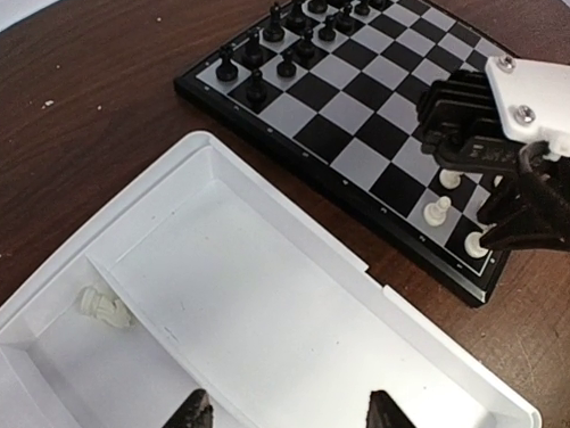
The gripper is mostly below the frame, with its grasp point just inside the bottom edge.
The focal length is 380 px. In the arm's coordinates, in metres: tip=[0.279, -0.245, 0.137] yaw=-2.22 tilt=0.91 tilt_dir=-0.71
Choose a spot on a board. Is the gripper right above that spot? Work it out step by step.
Board: pixel (338, 122)
Spot straight below the gripper: (274, 402)
Error right in the picture ≈ 0.043 m
Error up in the picture ≈ 0.190 m
Picture right, in the arm's axes = (cos(yaw), sin(yaw)) = (cos(-2.22), sin(-2.22)) = (-0.605, -0.797)
Picture up, in the arm's axes = (-sin(yaw), cos(yaw)) = (0.797, -0.605)
Move = error right × picture right + error up × picture up = 0.043 × (-0.605, -0.797) + 0.190 × (0.797, -0.605) = (0.125, -0.149) m
New position = tip + move = (0.279, -0.245) + (0.125, -0.149) = (0.404, -0.394) m
Length of the move = √(0.125² + (-0.149)²) = 0.194 m
Lined up (within 0.02 m)? 0.194 ≥ 0.02, so no
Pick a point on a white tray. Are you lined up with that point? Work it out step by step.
White tray: pixel (255, 307)
Spot straight below the gripper: (274, 402)
Error right in the picture ≈ -0.012 m
Error up in the picture ≈ 0.057 m
Picture right, in the arm's axes = (cos(yaw), sin(yaw)) = (cos(-2.22), sin(-2.22)) = (-0.605, -0.797)
Picture up, in the arm's axes = (-sin(yaw), cos(yaw)) = (0.797, -0.605)
Move = error right × picture right + error up × picture up = -0.012 × (-0.605, -0.797) + 0.057 × (0.797, -0.605) = (0.053, -0.025) m
New position = tip + move = (0.279, -0.245) + (0.053, -0.025) = (0.332, -0.270) m
Length of the move = √(0.053² + (-0.025)²) = 0.059 m
Lined up (within 0.02 m)? 0.059 ≥ 0.02, so no
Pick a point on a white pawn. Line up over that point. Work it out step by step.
White pawn: pixel (434, 213)
Spot straight below the gripper: (274, 402)
Error right in the picture ≈ 0.102 m
Error up in the picture ≈ 0.115 m
Picture right, in the arm's axes = (cos(yaw), sin(yaw)) = (cos(-2.22), sin(-2.22)) = (-0.605, -0.797)
Picture up, in the arm's axes = (-sin(yaw), cos(yaw)) = (0.797, -0.605)
Move = error right × picture right + error up × picture up = 0.102 × (-0.605, -0.797) + 0.115 × (0.797, -0.605) = (0.030, -0.151) m
New position = tip + move = (0.279, -0.245) + (0.030, -0.151) = (0.309, -0.396) m
Length of the move = √(0.030² + (-0.151)²) = 0.154 m
Lined up before moving (within 0.02 m)? 0.154 ≥ 0.02, so no
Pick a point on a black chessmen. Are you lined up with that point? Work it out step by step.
Black chessmen: pixel (226, 73)
Spot straight below the gripper: (274, 402)
Error right in the picture ≈ -0.043 m
Error up in the picture ≈ 0.231 m
Picture right, in the arm's axes = (cos(yaw), sin(yaw)) = (cos(-2.22), sin(-2.22)) = (-0.605, -0.797)
Picture up, in the arm's axes = (-sin(yaw), cos(yaw)) = (0.797, -0.605)
Move = error right × picture right + error up × picture up = -0.043 × (-0.605, -0.797) + 0.231 × (0.797, -0.605) = (0.210, -0.105) m
New position = tip + move = (0.279, -0.245) + (0.210, -0.105) = (0.489, -0.350) m
Length of the move = √(0.210² + (-0.105)²) = 0.235 m
Lined up (within 0.02 m)? 0.235 ≥ 0.02, so no
